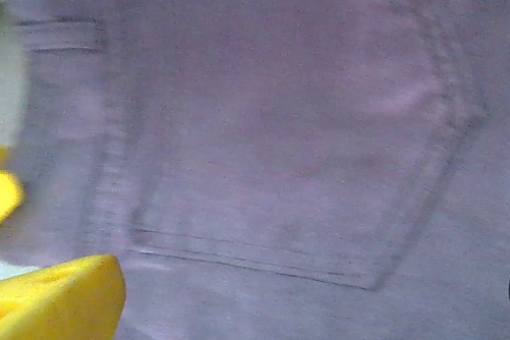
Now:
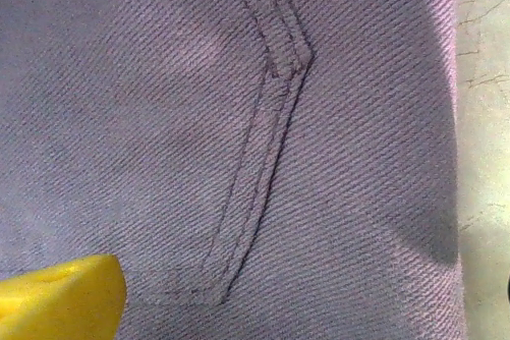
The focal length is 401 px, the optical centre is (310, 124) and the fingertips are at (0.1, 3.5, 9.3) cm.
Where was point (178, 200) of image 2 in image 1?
[353, 204]
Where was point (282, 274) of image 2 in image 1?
[427, 272]
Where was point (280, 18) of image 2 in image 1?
[460, 89]
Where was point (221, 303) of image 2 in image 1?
[373, 287]
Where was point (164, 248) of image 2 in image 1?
[335, 239]
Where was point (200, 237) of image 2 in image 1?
[364, 235]
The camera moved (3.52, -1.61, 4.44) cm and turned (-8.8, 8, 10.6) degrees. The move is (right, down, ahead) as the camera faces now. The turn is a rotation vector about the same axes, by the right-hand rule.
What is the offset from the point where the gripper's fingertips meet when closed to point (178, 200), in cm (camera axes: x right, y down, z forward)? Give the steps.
In image 1: (353, 204)
Lens distortion: small
Corrected for the turn = (353, 204) rotated by (8.8, -8, -10.6) degrees = (305, 137)
Shift in x = 305 - 178 = 127 px
Pixels from centre = 305 - 310 = -5 px
Depth = (focal length × move right - pixels from centre × move ahead) / shift = (401 × 3.52 - (-5) × 4.44) / 127 = (1411.52 - (-22.2)) / 127 = 1433.72 / 127 = 11.3 cm
Right of the camera = (x - centre x) × depth / focal length = (178 - 310) × 11.3 / 401 = -3.7 cm
Down from the camera = (y - centre y) × depth / focal length = (200 - 124) × 11.3 / 401 = 2.1 cm
Offset = (right, down, depth) - fingertips = (-3.7, 2.1, 11.3) - (0.1, 3.5, 9.3) = (-3.8, -1.4, 2.0) cm
Would the fingertips close on that exact spot? no
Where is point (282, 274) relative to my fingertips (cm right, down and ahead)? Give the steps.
In image 1: (427, 272)
Lens distortion: small
Corrected for the turn = (427, 272) rotated by (8.8, -8, -10.6) degrees = (383, 185)
Shift in x = 383 - 282 = 101 px
Pixels from centre = 383 - 310 = 73 px
Depth = (focal length × move right - pixels from centre × move ahead) / shift = (401 × 3.52 - 73 × 4.44) / 101 = (1411.52 - 324.12) / 101 = 1087.4 / 101 = 10.8 cm
Right of the camera = (x - centre x) × depth / focal length = (282 - 310) × 10.8 / 401 = -0.8 cm
Down from the camera = (y - centre y) × depth / focal length = (274 - 124) × 10.8 / 401 = 4.0 cm
Offset = (right, down, depth) - fingertips = (-0.8, 4.0, 10.8) - (0.1, 3.5, 9.3) = (-0.9, 0.5, 1.5) cm
Would the fingertips close on that exact spot? maybe
